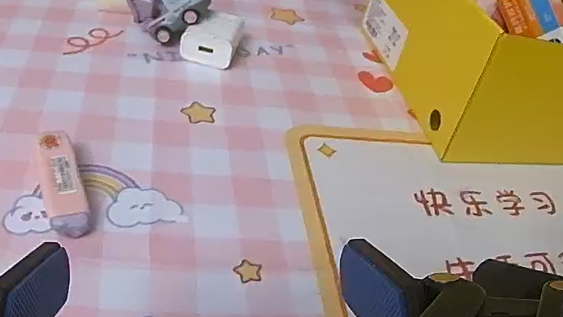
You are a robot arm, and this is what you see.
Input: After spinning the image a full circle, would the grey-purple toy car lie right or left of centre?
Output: left
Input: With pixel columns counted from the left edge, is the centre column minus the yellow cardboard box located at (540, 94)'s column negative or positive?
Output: negative
